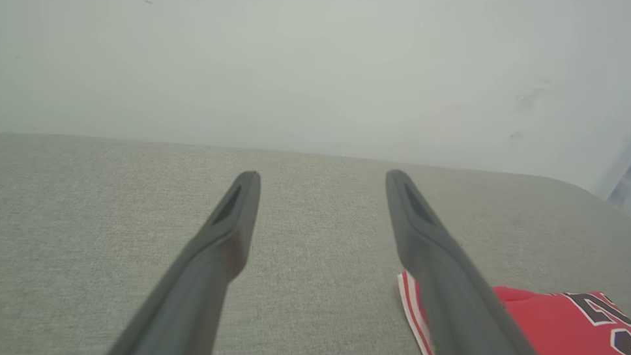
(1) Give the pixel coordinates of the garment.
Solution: (570,338)
